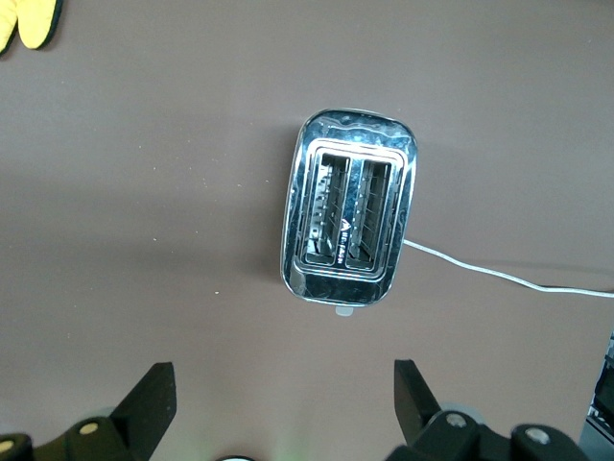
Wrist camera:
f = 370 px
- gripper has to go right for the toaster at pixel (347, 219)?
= yes
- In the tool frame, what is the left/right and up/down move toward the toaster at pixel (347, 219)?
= 6.3 cm right and 3.9 cm up
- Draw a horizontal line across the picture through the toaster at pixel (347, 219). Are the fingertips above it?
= no
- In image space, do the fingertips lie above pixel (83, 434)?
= yes
